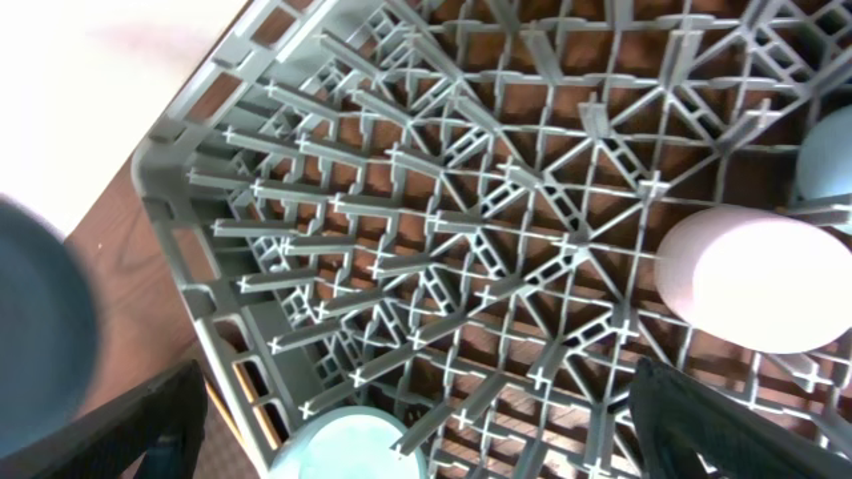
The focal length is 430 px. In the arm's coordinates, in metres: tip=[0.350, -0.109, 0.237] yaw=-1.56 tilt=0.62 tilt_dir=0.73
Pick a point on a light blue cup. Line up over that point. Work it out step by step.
Light blue cup: at (823, 165)
Spot straight below the gripper: (561, 297)
Error right in the picture ≈ 0.132 m
Error up in the picture ≈ 0.077 m
Picture right, in the arm's axes = (cos(yaw), sin(yaw)) = (cos(-1.56), sin(-1.56)) = (0.011, -1.000)
Picture up, in the arm's axes = (-sin(yaw), cos(yaw)) = (1.000, 0.011)
Move = error right × picture right + error up × picture up = 0.132 × (0.011, -1.000) + 0.077 × (1.000, 0.011) = (0.078, -0.131) m
New position = tip + move = (0.350, -0.109) + (0.078, -0.131) = (0.428, -0.240) m
Length of the move = √(0.078² + (-0.131)²) = 0.152 m
Lined up to begin with (within 0.02 m)? 0.152 ≥ 0.02, so no
